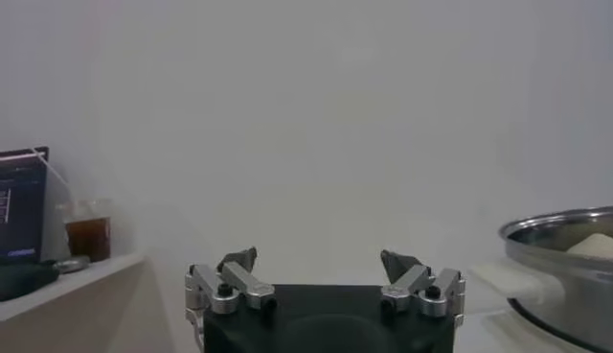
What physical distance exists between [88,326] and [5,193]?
1.108 ft

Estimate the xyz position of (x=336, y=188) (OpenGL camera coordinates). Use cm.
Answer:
(6.1, -1.4, -64.1)

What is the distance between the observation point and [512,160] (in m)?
0.619

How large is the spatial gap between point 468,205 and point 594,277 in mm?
404

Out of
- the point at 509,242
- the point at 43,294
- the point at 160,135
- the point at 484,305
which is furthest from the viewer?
the point at 160,135

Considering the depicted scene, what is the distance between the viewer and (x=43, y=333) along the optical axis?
0.695 metres

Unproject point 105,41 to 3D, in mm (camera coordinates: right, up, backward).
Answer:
(-444, 309, -693)

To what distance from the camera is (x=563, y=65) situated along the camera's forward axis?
622 mm

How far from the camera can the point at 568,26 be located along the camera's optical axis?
0.628 m

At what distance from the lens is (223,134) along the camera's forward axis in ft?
2.180

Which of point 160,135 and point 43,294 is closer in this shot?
point 43,294

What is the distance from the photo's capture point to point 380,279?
62.8cm

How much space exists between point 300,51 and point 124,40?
390mm

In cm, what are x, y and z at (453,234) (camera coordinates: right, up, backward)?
(29.0, -10.4, -62.1)

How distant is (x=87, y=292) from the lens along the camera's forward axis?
68.5 centimetres

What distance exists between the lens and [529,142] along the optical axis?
619mm

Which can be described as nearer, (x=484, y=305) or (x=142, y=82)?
(x=484, y=305)

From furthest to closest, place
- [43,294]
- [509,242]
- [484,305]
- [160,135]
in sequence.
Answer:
[160,135]
[484,305]
[43,294]
[509,242]

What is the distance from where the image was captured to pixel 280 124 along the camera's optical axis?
65.4 cm

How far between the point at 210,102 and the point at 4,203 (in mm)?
491

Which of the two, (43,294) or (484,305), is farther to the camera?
(484,305)

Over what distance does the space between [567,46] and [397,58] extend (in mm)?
335

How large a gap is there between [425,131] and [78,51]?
0.776m
